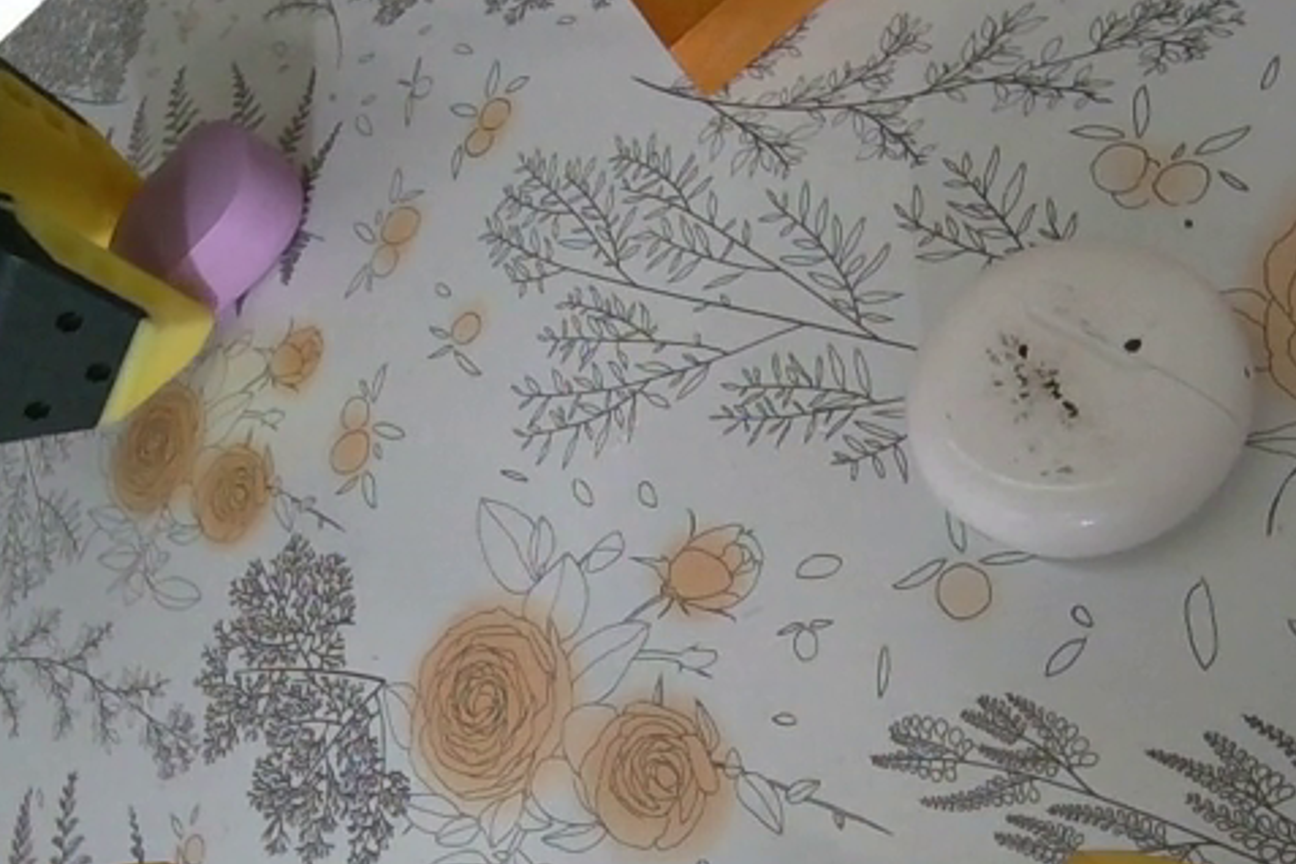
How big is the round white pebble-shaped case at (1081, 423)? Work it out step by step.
Real span ≈ 4.8 cm
Endpoints: (1081, 243), (1081, 558)
Apparent span = 558 - 243 = 315 px
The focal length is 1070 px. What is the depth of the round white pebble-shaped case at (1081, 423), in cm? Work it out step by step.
Distance = focal length × real span / apparent span = 1070 × 4.8 / 315 = 16.3 cm
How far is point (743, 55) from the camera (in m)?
0.225
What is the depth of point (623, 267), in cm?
23.1
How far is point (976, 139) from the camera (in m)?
0.195
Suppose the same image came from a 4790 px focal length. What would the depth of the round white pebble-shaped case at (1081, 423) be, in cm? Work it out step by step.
Distance = focal length × real span / apparent span = 4790 × 4.8 / 315 = 73.0 cm
